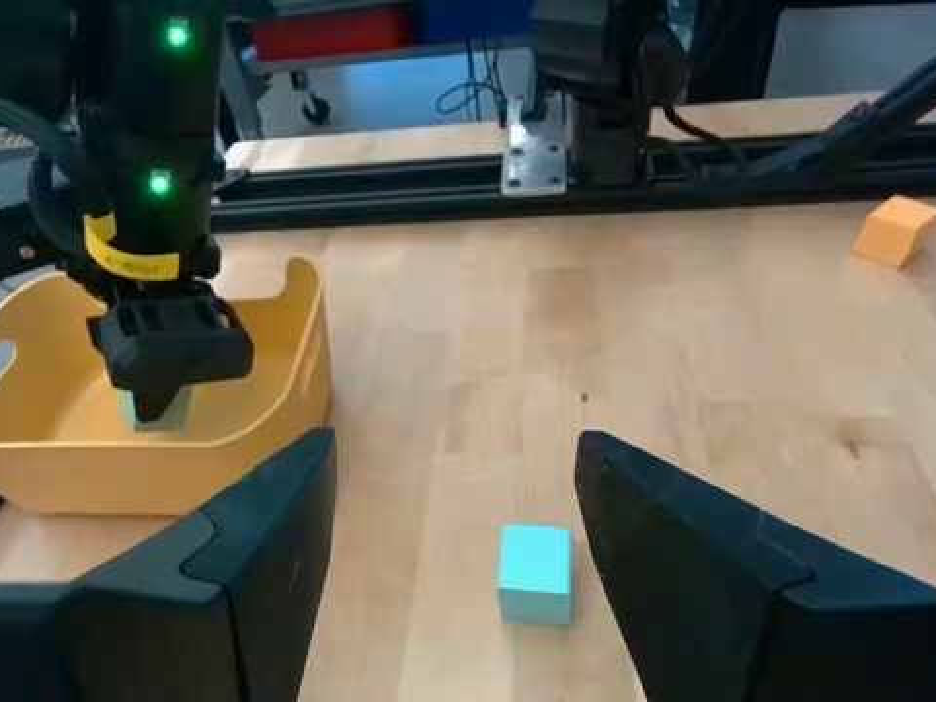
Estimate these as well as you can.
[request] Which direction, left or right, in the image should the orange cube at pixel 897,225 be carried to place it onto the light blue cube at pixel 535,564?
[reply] left
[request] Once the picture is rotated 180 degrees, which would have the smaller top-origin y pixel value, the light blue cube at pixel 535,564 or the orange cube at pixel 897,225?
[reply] the light blue cube
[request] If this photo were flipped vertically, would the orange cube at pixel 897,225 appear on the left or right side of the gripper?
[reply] right
